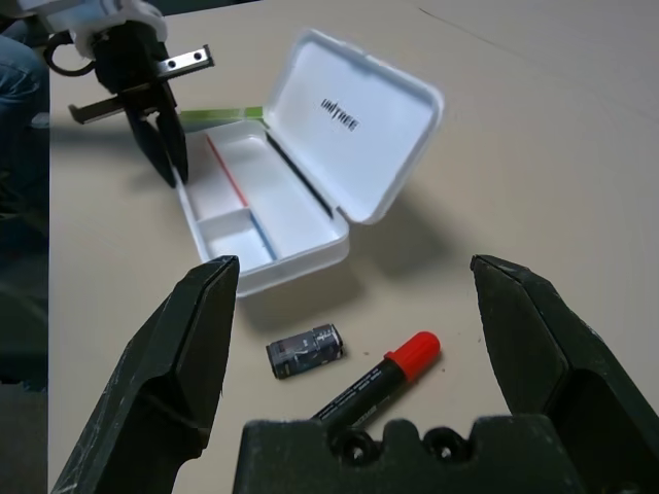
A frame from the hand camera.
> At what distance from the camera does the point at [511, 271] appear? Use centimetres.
Around 10.2 centimetres.
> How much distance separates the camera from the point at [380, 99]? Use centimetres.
About 27.1 centimetres.
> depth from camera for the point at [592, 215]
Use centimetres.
It's 32.2 centimetres away.
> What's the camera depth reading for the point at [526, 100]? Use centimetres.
About 46.4 centimetres.
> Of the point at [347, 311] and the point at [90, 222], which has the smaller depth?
Looks like the point at [347, 311].
